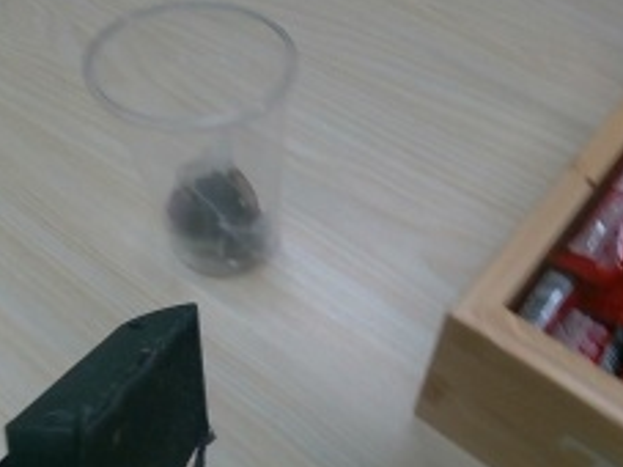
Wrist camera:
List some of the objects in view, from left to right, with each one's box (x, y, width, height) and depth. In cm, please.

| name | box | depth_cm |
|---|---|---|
| clear plastic cup | [82, 0, 214, 275] | 24.8 |
| red packet | [519, 269, 57, 61] | 20.4 |

